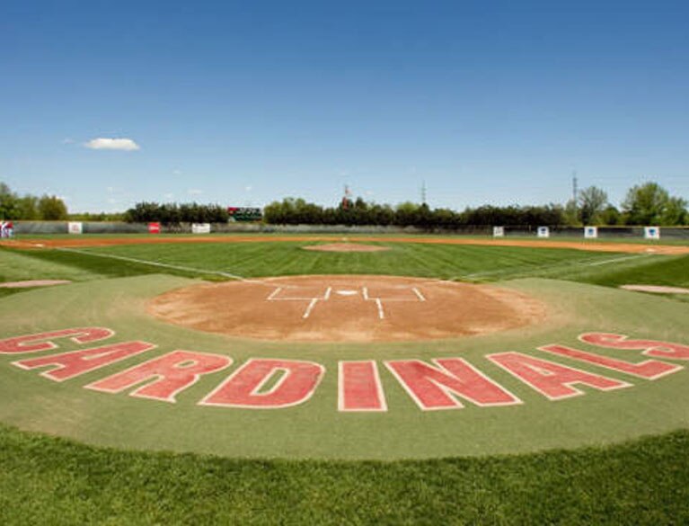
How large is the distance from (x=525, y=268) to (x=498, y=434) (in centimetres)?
2279

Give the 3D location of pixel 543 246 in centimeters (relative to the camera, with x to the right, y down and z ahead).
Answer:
(2166, -176, 4697)

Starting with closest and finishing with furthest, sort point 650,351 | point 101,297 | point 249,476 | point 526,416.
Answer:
point 249,476 < point 526,416 < point 650,351 < point 101,297

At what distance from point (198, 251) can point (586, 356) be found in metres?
32.4

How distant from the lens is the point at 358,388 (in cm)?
736

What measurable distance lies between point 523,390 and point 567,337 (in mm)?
4370

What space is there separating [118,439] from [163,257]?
2774 cm

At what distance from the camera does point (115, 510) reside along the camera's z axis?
408cm

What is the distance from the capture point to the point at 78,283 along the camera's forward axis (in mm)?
18797

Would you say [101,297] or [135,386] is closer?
[135,386]

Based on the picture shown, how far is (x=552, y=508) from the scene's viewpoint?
4102 mm

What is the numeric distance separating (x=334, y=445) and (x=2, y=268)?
86.2 ft

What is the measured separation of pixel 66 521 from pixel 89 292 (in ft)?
47.4

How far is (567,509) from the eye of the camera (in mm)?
4086

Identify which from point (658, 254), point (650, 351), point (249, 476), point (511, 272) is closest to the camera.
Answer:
point (249, 476)

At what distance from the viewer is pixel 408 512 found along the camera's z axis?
4.05 m

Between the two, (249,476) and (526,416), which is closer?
(249,476)

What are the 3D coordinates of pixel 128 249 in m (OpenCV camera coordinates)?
(-19.21, -1.20, 38.53)

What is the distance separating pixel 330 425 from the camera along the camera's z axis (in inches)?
233

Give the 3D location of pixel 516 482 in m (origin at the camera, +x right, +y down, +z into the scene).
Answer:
(1.80, 2.29, 4.52)

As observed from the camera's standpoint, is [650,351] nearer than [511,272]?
Yes

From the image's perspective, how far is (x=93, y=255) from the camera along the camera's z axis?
32375 millimetres

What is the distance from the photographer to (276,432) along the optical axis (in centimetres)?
567
